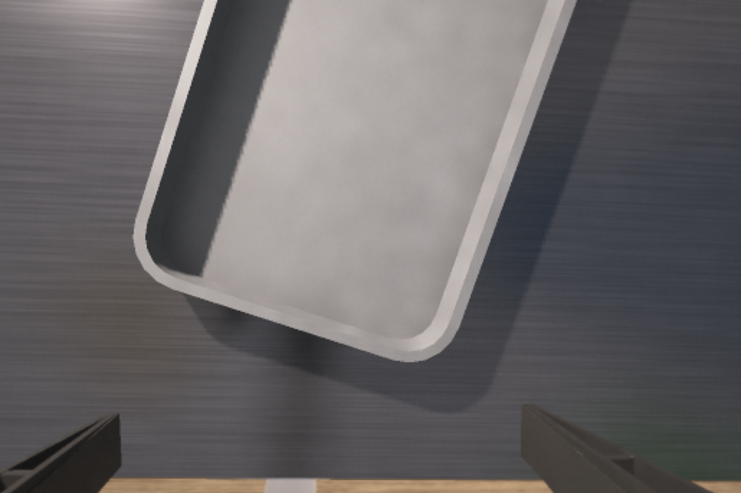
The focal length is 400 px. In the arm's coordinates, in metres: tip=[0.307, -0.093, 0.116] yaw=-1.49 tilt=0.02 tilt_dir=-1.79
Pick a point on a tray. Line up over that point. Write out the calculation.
Tray: at (346, 160)
Going straight down, the gripper lands at: (320, 353)
Offset right in the image ≈ 0.012 m
Offset up in the image ≈ 0.085 m
Image right, in the arm's axes = (cos(yaw), sin(yaw)) = (cos(-1.49), sin(-1.49)) = (0.081, -0.997)
Image up, in the arm's axes = (-sin(yaw), cos(yaw)) = (0.997, 0.081)
Move = offset right * image right + offset up * image up = 0.012 * (0.081, -0.997) + 0.085 * (0.997, 0.081) = (0.086, -0.005) m
New position = tip + move = (0.307, -0.093) + (0.086, -0.005) = (0.393, -0.098) m
Length of the move = sqrt(0.086^2 + (-0.005)^2) = 0.086 m
Lined up before moving (within 0.02 m)? 0.086 >= 0.02, so no
